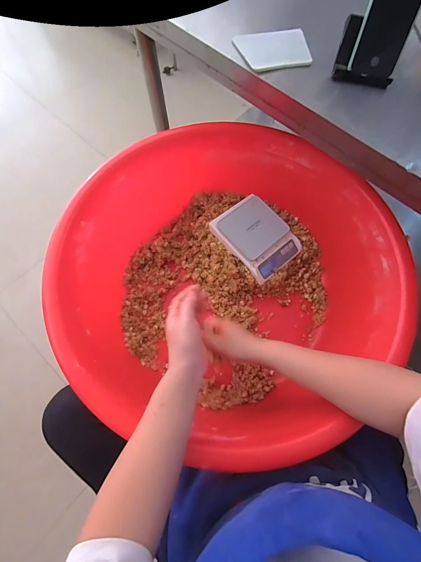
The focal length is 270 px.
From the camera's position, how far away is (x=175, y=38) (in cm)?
51.4

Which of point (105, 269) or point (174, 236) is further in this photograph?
point (174, 236)

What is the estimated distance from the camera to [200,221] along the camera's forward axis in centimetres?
64.7

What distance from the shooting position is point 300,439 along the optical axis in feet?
1.25

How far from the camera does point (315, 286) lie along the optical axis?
2.102 ft

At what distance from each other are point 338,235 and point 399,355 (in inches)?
11.38

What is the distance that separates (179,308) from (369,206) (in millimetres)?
423

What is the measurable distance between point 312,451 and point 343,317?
0.945ft

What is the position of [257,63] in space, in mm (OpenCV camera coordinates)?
(79, -366, 449)

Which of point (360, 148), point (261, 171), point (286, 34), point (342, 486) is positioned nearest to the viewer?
point (342, 486)

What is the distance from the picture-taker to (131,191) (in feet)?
1.90

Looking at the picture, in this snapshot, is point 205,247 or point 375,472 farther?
point 205,247

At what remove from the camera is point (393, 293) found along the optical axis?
473 mm

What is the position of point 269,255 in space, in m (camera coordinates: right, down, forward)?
(0.135, -0.058, 0.617)

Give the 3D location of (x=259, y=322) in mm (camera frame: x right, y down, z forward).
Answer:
(116, 98, 625)

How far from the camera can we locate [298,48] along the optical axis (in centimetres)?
46.0

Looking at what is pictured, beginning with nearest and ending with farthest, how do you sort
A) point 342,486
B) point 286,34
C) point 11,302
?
1. point 342,486
2. point 286,34
3. point 11,302

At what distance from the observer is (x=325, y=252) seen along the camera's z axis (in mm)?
642

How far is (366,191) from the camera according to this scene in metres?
0.52

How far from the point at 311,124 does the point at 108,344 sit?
53.0cm

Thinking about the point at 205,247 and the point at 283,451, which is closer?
the point at 283,451

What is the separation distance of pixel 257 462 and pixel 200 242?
1.473 feet

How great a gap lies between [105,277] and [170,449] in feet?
1.19
